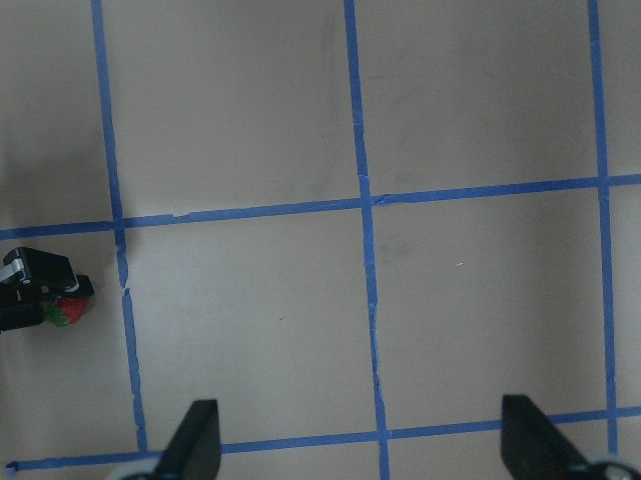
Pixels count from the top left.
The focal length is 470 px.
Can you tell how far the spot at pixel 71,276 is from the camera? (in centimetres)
40.6 cm
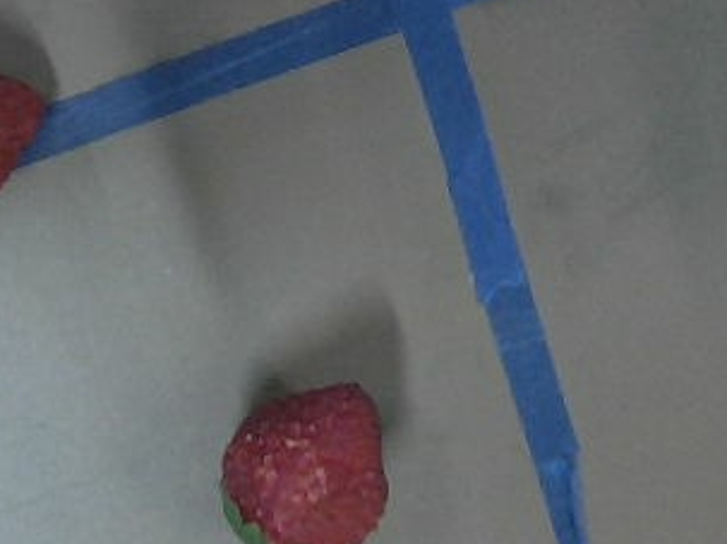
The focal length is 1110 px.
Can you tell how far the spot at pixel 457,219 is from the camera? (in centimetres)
23.0 cm
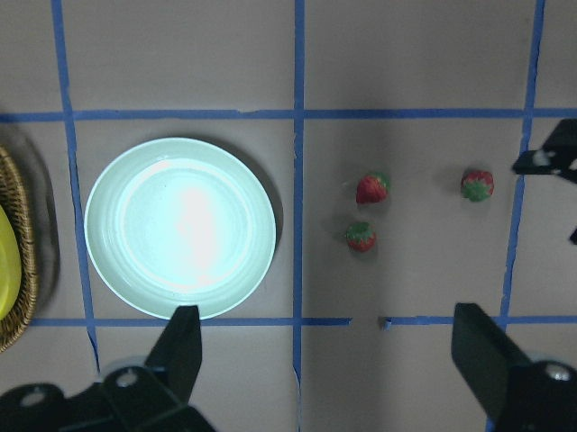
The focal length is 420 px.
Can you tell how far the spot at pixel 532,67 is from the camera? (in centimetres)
42.7 cm
